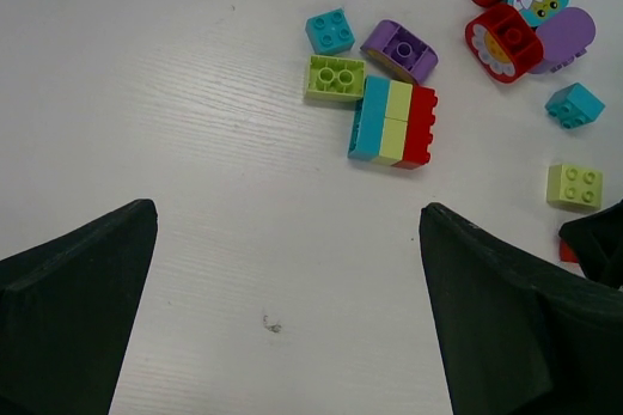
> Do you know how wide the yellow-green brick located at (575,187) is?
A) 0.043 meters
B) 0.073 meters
A
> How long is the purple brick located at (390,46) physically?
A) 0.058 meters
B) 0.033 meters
A
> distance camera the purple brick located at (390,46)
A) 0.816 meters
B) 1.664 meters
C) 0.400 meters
C
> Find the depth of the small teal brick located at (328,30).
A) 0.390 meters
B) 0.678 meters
A
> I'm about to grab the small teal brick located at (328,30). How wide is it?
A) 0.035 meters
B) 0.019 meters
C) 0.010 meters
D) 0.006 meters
A
